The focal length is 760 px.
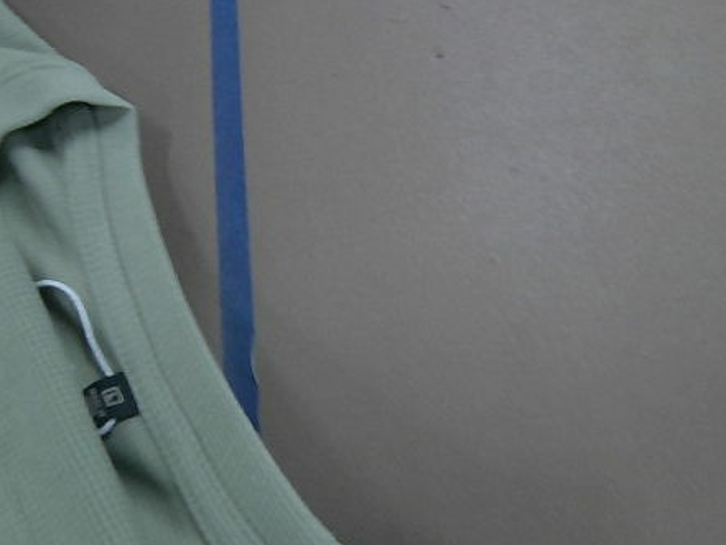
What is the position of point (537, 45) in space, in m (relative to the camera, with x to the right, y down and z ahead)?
(0.059, -0.077, 0.262)

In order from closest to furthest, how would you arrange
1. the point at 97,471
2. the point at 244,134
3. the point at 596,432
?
the point at 97,471 → the point at 596,432 → the point at 244,134

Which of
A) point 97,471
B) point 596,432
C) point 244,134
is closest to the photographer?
point 97,471

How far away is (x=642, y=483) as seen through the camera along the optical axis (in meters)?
0.202

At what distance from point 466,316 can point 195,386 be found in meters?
0.080

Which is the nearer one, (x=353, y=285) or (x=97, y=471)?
(x=97, y=471)

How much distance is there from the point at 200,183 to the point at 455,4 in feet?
0.363

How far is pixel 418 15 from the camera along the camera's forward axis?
0.269 meters

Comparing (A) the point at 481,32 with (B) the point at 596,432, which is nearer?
(B) the point at 596,432

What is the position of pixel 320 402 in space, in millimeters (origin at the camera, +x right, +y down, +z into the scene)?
(-12, 37, 214)

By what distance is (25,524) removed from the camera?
0.182 m

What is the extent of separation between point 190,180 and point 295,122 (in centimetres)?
4.0

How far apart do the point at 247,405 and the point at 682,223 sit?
0.461 ft

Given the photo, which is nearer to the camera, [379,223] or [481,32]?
[379,223]

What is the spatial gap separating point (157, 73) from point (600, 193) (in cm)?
15.4

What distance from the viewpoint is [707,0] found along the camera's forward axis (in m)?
0.266

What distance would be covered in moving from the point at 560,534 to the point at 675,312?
73mm

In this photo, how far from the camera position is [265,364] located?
0.721 feet

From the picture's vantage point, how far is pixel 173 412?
0.659 ft

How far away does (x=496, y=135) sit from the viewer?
24.8 centimetres

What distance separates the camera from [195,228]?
0.782 ft

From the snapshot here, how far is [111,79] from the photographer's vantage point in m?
0.262

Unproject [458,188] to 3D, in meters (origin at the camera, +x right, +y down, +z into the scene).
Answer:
(0.030, -0.026, 0.241)
